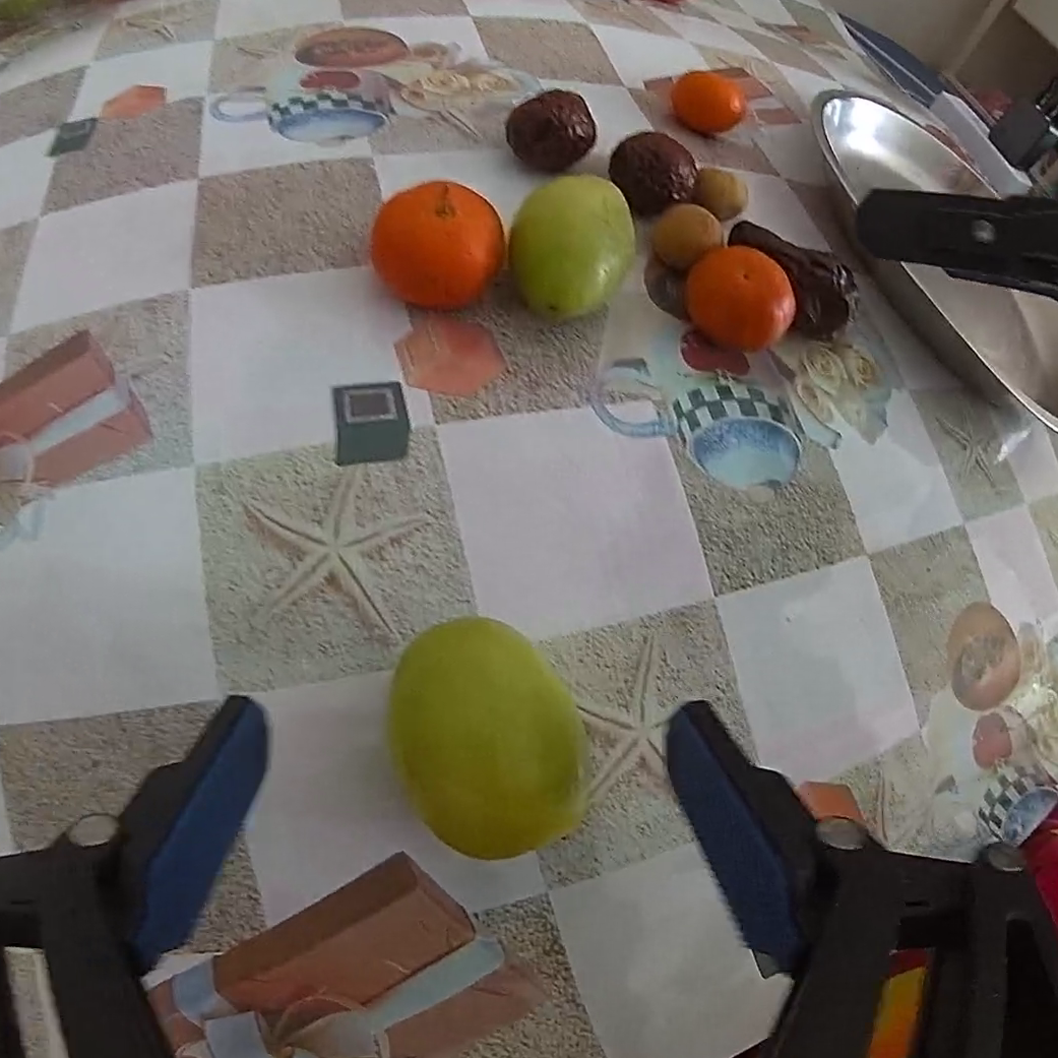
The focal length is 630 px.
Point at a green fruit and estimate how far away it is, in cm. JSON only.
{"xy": [487, 750], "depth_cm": 10.7}
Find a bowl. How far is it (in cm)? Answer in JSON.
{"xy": [959, 298], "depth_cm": 23.9}
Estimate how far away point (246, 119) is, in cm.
20.0
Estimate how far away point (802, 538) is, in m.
0.172
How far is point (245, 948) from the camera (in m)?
0.114
